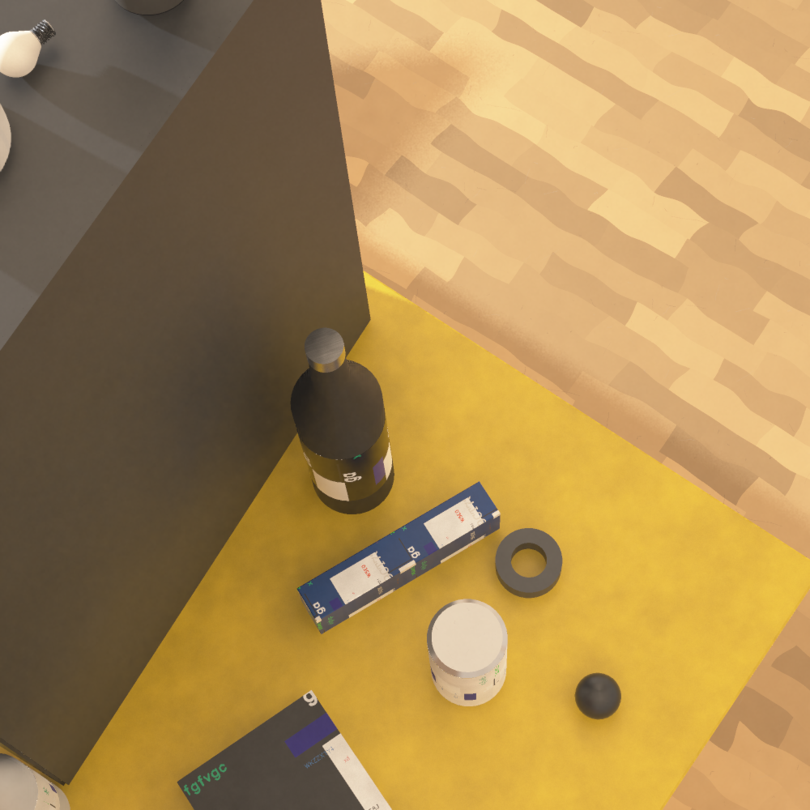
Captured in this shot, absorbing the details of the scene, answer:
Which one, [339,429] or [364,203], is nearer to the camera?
[339,429]

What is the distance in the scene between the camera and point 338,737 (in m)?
1.47

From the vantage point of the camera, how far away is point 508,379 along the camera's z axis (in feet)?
5.29

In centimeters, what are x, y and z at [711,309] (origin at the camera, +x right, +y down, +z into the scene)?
(43.8, -13.6, 245.5)

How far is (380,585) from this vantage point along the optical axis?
150.1 cm

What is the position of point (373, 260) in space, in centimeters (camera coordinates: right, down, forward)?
(-4.7, -21.1, 250.8)

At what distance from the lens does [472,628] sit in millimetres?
1403

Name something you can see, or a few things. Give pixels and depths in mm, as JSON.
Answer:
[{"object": "can", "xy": [467, 652], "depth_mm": 1396}, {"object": "ball", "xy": [598, 696], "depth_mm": 1461}]

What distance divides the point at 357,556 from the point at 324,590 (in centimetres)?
4.2

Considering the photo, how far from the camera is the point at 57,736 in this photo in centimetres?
140.1

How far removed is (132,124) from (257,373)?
41.1 cm

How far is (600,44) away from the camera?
2.62 metres

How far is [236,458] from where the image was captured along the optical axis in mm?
1475

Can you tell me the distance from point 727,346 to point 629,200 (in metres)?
0.27

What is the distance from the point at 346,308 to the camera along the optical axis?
155.1cm

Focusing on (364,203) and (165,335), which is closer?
(165,335)

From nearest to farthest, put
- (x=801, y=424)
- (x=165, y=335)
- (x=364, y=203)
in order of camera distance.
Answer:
(x=165, y=335) → (x=801, y=424) → (x=364, y=203)

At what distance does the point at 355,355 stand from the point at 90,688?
1.347 feet
